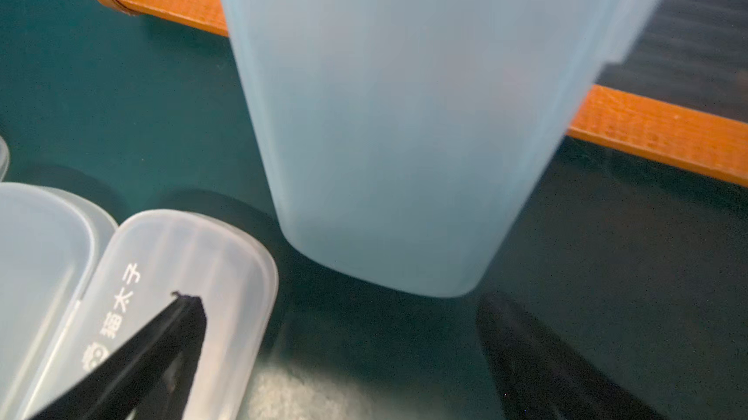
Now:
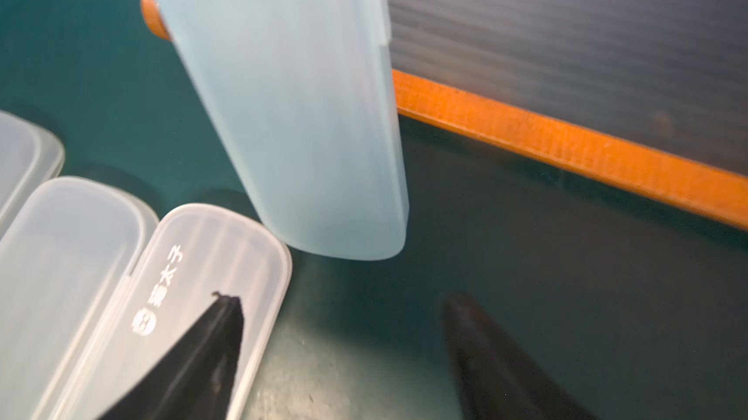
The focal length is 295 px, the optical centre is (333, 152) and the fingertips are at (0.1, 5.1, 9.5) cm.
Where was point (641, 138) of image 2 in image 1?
[720, 106]
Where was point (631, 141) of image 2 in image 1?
[708, 112]
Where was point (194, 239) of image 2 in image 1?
[157, 253]
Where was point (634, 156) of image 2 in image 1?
[713, 131]
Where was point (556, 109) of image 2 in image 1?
[611, 76]
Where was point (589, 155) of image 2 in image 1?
[652, 131]
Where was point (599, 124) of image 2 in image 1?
[665, 90]
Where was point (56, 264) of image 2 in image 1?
out of view
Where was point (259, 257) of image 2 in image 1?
[236, 275]
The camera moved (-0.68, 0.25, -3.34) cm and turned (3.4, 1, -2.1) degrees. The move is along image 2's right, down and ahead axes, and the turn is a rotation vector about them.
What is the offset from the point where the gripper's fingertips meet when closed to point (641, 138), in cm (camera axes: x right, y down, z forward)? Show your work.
Same point in image 1: (720, 106)
Lens distortion: small
Corrected for the turn = (720, 106) rotated by (-3.4, -1, 2.1) degrees = (705, 138)
Parallax in x = 705 - 641 = 64 px
Pixels from centre = 705 - 333 = 372 px
Depth = (focal length · move right - pixels from centre · move ahead) / parallax = (295 · (-0.68) - 372 · (-3.34)) / 64 = (-200.6 - (-1242.48)) / 64 = 1041.88 / 64 = 16.3 cm
Right of the camera = (x - centre x) · depth / focal length = (641 - 333) · 16.3 / 295 = 17.0 cm
Down from the camera = (y - centre y) · depth / focal length = (138 - 152) · 16.3 / 295 = -0.8 cm
Offset = (right, down, depth) - fingertips = (17.0, -0.8, 16.3) - (0.1, 5.1, 9.5) = (16.9, -5.9, 6.8) cm
Would the fingertips close on that exact spot? no
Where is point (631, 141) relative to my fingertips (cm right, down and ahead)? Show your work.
Same point in image 1: (708, 112)
Lens distortion: small
Corrected for the turn = (708, 112) rotated by (-3.4, -1, 2.1) degrees = (694, 144)
Parallax in x = 694 - 631 = 63 px
Pixels from centre = 694 - 333 = 361 px
Depth = (focal length · move right - pixels from centre · move ahead) / parallax = (295 · (-0.68) - 361 · (-3.34)) / 63 = (-200.6 - (-1205.74)) / 63 = 1005.14 / 63 = 16.0 cm
Right of the camera = (x - centre x) · depth / focal length = (631 - 333) · 16.0 / 295 = 16.2 cm
Down from the camera = (y - centre y) · depth / focal length = (141 - 152) · 16.0 / 295 = -0.6 cm
Offset = (right, down, depth) - fingertips = (16.2, -0.6, 16.0) - (0.1, 5.1, 9.5) = (16.1, -5.7, 6.5) cm
Would the fingertips close on that exact spot? no
